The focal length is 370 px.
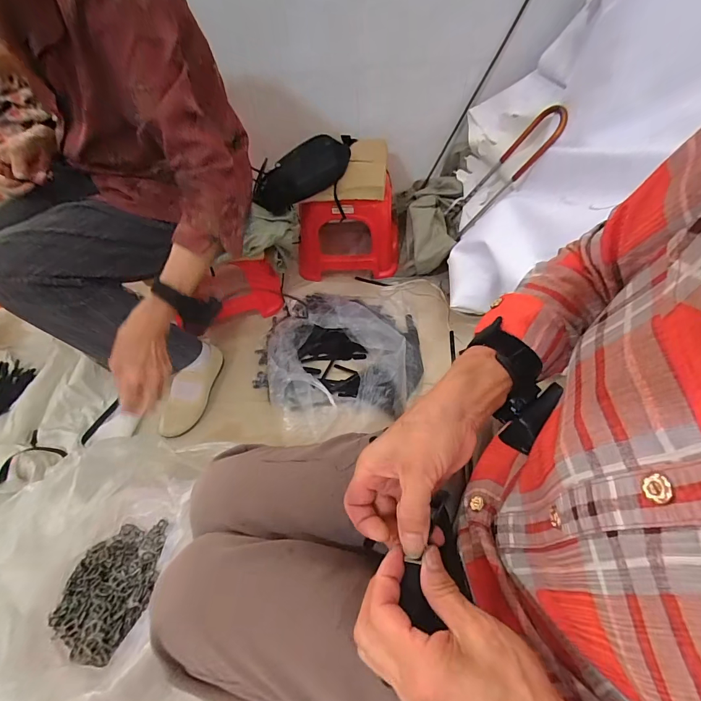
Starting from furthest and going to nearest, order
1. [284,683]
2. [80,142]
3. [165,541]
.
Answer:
[80,142], [165,541], [284,683]

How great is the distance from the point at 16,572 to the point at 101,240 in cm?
51.8

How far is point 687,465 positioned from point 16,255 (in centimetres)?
82.0

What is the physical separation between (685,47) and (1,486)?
1.56 m

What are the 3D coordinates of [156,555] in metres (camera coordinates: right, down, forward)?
(-0.285, 0.302, 0.542)

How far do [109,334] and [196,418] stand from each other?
0.889 ft

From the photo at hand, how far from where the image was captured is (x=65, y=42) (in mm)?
492

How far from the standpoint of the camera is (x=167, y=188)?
666mm

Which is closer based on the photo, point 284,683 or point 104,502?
point 284,683

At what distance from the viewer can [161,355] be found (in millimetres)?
548

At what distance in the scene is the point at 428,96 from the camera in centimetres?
113.2

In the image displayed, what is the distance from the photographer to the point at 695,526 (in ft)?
0.48

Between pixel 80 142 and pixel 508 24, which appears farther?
pixel 508 24

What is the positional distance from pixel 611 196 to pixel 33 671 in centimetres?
123.9

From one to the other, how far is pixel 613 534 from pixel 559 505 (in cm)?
4.7

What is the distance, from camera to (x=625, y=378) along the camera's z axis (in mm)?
183

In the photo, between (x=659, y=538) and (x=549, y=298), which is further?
(x=549, y=298)

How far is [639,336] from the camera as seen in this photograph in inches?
7.17

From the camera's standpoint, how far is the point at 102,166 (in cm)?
67.0

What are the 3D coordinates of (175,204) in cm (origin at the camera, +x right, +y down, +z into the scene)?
(-31.8, -26.5, 67.0)

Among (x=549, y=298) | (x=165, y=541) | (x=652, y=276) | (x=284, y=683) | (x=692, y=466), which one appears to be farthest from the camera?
(x=165, y=541)

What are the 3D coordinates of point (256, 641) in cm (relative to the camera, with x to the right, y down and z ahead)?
(-6.9, 21.3, 27.0)

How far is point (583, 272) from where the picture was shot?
12.40 inches
